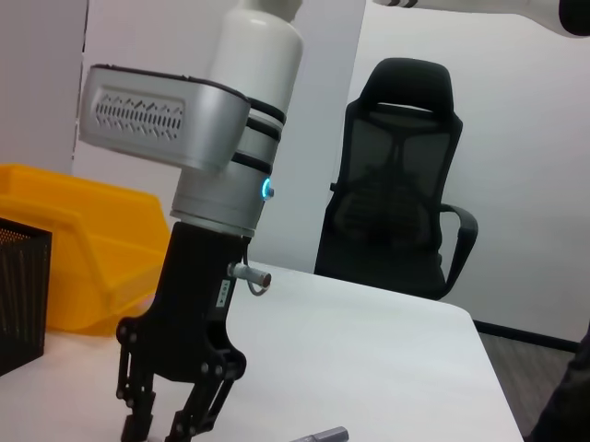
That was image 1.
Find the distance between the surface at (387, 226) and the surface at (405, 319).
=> Around 5 feet, point to point.
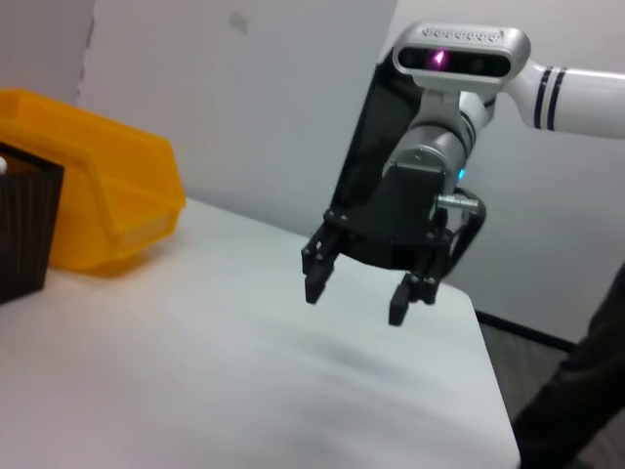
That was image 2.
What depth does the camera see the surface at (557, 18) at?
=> I'd estimate 8 feet.
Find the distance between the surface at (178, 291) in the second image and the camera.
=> Approximately 2 feet.
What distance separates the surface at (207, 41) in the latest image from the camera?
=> About 3 feet from the camera.
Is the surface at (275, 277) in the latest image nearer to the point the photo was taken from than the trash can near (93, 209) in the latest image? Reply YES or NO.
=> NO
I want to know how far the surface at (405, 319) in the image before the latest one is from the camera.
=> It's 2 feet away.
